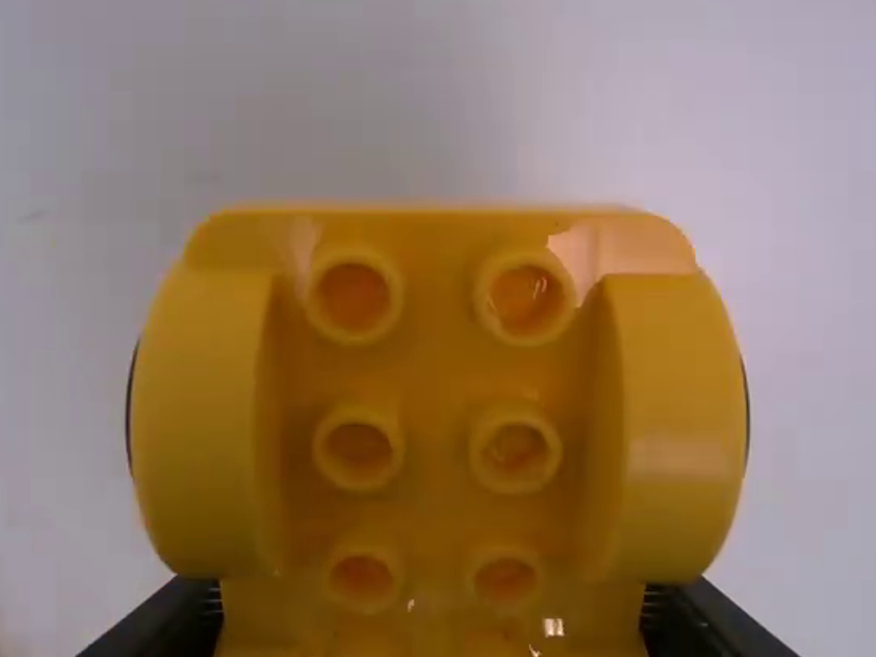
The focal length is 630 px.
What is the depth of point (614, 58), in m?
0.134
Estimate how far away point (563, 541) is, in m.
0.070
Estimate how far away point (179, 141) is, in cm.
14.8
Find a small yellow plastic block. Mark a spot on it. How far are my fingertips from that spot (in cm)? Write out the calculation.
Where the fingertips would meet: pixel (430, 582), depth ≈ 9.5 cm
Small yellow plastic block: pixel (434, 430), depth ≈ 6.8 cm
Forward = object depth - fingertip depth = 6.8 - 9.5 = -2.7 cm
Right of the fingertips ≈ 0.0 cm
Down from the fingertips ≈ -2.6 cm
Distance = √(forward² + right² + down²) = √((-2.7)² + 0.0² + (-2.6)²) = 3.7 cm
